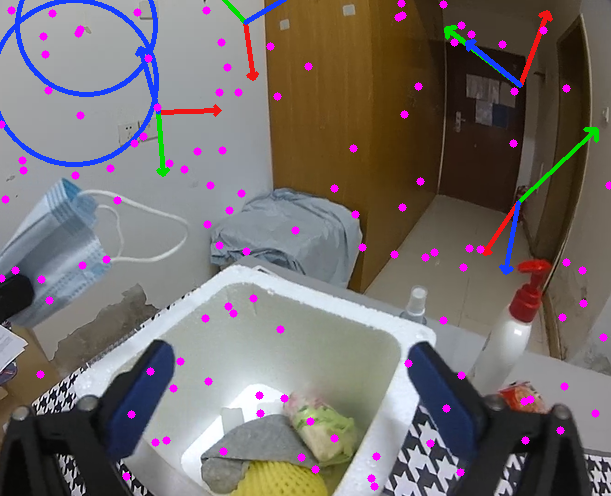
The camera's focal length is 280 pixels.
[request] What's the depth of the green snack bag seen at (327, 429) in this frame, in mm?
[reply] 186
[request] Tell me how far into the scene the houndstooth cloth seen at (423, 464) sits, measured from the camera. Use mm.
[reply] 207
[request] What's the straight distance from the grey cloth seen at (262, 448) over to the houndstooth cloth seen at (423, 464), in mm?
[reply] 170
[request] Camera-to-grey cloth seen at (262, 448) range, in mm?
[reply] 186
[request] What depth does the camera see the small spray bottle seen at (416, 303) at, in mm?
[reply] 265
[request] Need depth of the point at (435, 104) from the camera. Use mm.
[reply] 2365
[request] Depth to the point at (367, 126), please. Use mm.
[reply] 1170
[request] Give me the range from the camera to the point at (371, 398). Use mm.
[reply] 192
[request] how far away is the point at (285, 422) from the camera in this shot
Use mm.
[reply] 233
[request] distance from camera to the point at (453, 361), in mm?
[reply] 324
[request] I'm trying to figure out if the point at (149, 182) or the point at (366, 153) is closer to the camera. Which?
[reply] point at (149, 182)
